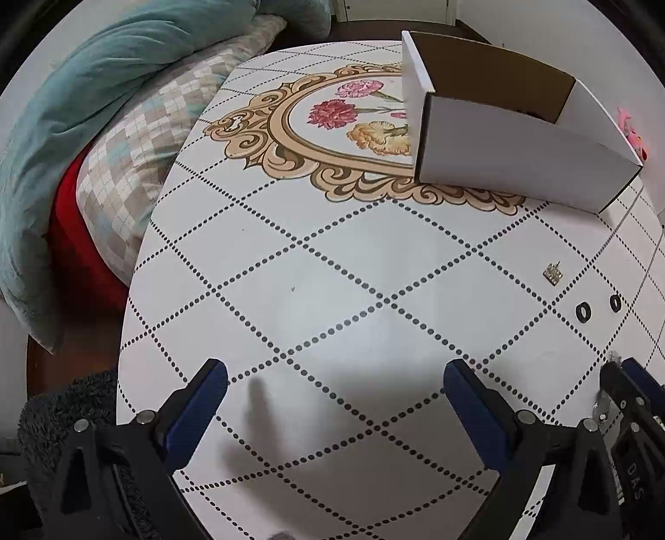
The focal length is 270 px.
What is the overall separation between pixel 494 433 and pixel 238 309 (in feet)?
0.468

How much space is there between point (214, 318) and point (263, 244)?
0.055m

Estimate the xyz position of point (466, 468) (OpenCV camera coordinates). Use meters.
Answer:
(0.072, 0.105, 0.098)

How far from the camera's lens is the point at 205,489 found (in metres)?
0.108

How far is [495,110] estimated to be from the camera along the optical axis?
0.097 metres

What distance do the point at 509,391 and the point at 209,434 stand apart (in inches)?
6.87

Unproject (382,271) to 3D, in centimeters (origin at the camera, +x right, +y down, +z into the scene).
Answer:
(2.8, 0.1, 14.6)

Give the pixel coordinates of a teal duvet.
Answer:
(94, 120)

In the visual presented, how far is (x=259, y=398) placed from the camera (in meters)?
0.129

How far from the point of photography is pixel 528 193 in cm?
14.7

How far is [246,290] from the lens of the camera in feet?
0.503

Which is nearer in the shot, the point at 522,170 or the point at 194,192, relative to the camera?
the point at 522,170

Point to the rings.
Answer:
(583,311)

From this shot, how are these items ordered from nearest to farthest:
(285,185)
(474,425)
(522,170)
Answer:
(474,425)
(522,170)
(285,185)

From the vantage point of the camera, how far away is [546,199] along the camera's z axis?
0.146 metres

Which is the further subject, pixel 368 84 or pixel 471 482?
pixel 368 84

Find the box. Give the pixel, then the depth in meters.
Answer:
(518, 159), 0.122 meters

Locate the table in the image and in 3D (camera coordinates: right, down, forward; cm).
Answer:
[310, 271], at (-1.3, 0.1, 15.2)

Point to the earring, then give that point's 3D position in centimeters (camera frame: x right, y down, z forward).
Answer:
[553, 273], at (14.4, 0.0, 12.9)

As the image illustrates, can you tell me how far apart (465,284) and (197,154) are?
249mm

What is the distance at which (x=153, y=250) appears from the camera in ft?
0.585

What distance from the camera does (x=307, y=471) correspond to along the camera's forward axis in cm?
11.1
